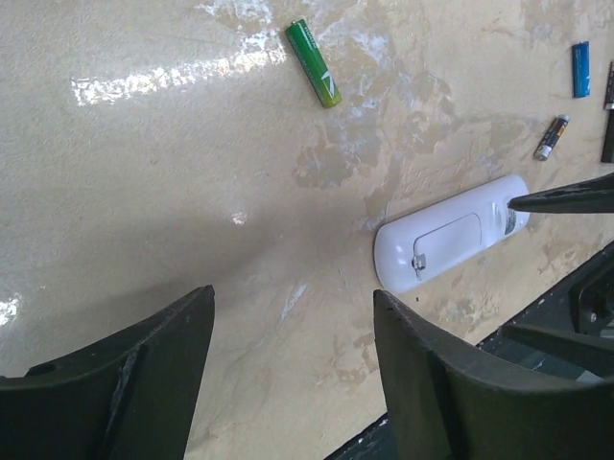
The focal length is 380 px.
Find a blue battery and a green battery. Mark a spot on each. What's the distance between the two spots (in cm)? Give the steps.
Blue battery: at (578, 50), depth ≈ 29.9 cm
Green battery: at (299, 35), depth ≈ 17.7 cm
Gap across the image ≈ 22.8 cm
Depth gap = 29.9 - 17.7 = 12.2 cm
Straight-line distance = sqrt(gap across the image^2 + depth gap^2) = sqrt(22.8^2 + 12.2^2) = 25.9 cm
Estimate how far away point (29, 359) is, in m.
0.15
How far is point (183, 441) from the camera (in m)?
0.11
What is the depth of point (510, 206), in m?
0.18
